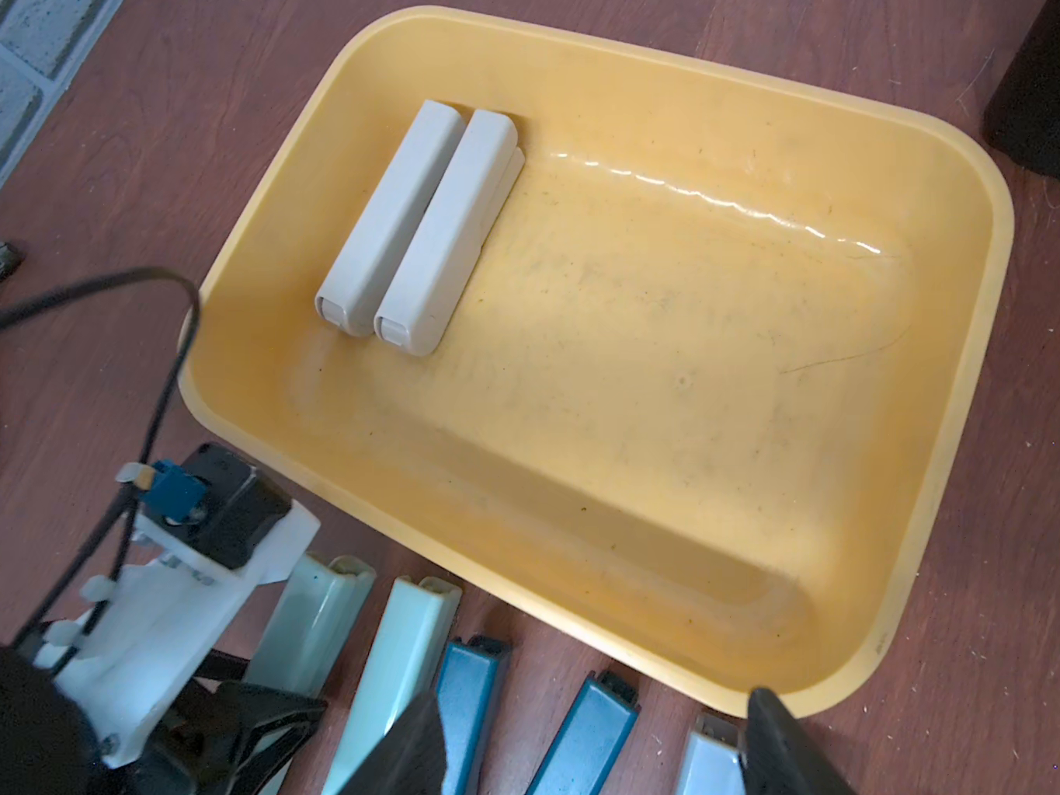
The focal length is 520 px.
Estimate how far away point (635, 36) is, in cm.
35.5
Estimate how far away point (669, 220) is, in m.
0.31
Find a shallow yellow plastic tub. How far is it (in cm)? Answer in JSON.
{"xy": [666, 441], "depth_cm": 28.1}
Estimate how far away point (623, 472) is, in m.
0.28
